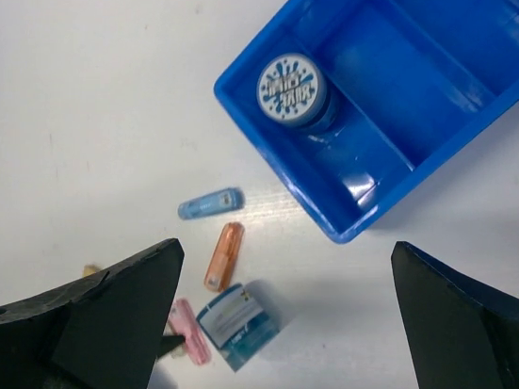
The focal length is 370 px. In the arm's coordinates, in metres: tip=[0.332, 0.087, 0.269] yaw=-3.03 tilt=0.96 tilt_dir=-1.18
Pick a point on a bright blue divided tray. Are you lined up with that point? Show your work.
Bright blue divided tray: pixel (428, 58)
Where the gripper would land, going straight down: (383, 229)
Error right in the image ≈ 0.047 m
Error up in the image ≈ 0.168 m
Image right, in the arm's axes = (cos(yaw), sin(yaw)) = (cos(-3.03), sin(-3.03)) = (-0.994, -0.111)
Image up, in the arm's axes = (-sin(yaw), cos(yaw)) = (0.111, -0.994)
Move = error right × image right + error up × image up = 0.047 × (-0.994, -0.111) + 0.168 × (0.111, -0.994) = (-0.028, -0.172) m
Goal = tip + move = (0.332, 0.087) + (-0.028, -0.172) = (0.304, -0.085) m
Distance to move = √((-0.028)² + (-0.172)²) = 0.174 m
Lined up (within 0.02 m)? 0.174 ≥ 0.02, so no
